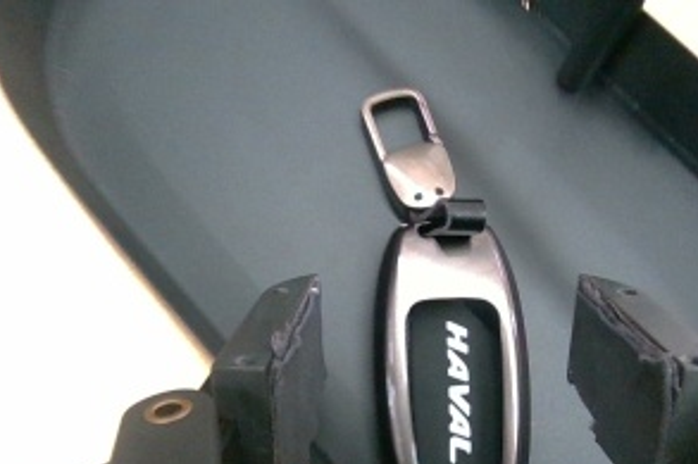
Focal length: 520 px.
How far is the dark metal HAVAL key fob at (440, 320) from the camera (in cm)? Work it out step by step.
Physical size: about 3.9 cm
Edge pixels: (379, 327), (519, 313)
Apparent size = sqrt((519 - 379)^2 + (327 - 313)^2) = 141 px
Depth = focal length * physical size / apparent size = 520 * 3.9 / 141 = 14.4 cm
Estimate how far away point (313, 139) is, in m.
0.17
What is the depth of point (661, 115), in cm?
17.1
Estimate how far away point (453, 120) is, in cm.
17.2
